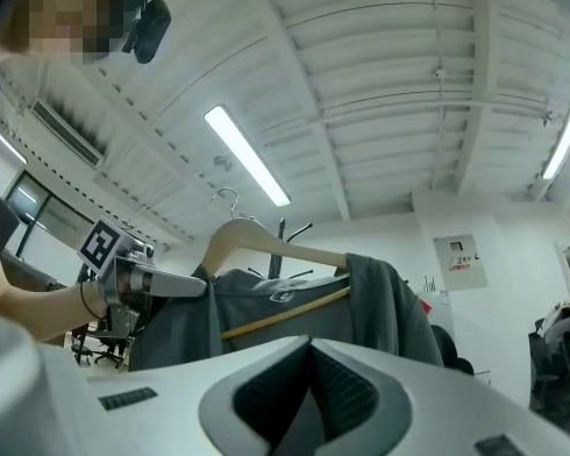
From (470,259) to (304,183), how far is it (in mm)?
2024

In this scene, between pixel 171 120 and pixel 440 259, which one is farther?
pixel 171 120

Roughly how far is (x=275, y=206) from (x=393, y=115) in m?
1.86

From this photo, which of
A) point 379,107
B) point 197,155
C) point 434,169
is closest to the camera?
point 379,107

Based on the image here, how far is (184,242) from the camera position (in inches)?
148.49

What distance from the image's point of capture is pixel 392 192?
6.602ft

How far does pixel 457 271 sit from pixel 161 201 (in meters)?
4.27

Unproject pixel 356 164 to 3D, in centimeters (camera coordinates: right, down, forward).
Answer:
(77.0, -71.8, 181.3)

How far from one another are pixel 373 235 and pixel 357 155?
3.196ft

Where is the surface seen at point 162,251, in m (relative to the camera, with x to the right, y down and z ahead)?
(-3.413, 0.567, 4.406)

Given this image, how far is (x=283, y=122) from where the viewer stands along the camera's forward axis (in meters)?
1.57

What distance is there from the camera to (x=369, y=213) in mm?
2228

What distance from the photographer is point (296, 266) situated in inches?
88.52

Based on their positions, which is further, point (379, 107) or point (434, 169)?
point (434, 169)

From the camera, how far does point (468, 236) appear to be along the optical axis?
1.25 meters

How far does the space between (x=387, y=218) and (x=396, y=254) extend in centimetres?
53.3

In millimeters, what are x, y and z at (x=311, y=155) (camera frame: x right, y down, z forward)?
(266, -781, 1823)

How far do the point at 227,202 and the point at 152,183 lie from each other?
1254 millimetres

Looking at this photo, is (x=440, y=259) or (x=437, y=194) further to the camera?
(x=437, y=194)

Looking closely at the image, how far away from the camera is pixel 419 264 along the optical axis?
61.15 inches

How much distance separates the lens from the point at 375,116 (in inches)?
53.19

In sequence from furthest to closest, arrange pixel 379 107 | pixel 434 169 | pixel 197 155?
pixel 197 155, pixel 434 169, pixel 379 107

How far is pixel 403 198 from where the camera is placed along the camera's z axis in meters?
2.05
